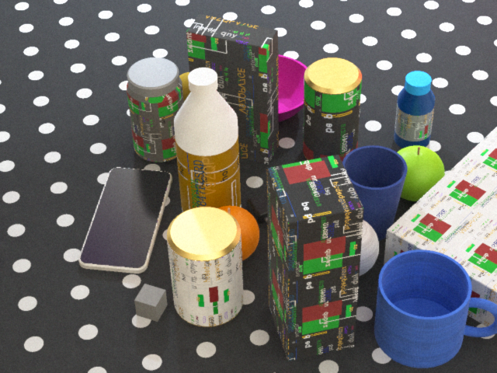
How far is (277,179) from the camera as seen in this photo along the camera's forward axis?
986 mm

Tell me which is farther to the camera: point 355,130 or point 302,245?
point 355,130

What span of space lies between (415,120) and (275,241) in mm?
331

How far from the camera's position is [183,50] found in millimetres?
1467

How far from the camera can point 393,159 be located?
3.858ft

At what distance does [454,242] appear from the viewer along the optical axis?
111.7cm

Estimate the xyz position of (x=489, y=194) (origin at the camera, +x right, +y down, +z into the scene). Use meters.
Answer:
(0.263, 0.009, 1.168)

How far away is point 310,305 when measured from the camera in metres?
1.031

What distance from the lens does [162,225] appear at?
1226mm

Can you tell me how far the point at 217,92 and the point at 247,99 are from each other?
12.2cm

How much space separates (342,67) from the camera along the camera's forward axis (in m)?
1.233

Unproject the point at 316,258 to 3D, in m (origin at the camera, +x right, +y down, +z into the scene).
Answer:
(0.063, 0.066, 0.986)

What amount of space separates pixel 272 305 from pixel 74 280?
22.2cm

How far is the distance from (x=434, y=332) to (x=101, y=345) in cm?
33.9

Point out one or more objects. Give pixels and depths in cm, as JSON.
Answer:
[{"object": "mug", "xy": [425, 296], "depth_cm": 113.0}, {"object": "cup", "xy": [377, 175], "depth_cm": 120.0}]

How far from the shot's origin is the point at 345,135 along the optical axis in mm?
1252

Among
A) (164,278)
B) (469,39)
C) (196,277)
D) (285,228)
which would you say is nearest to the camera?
(285,228)

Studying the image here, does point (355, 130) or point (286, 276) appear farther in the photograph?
point (355, 130)
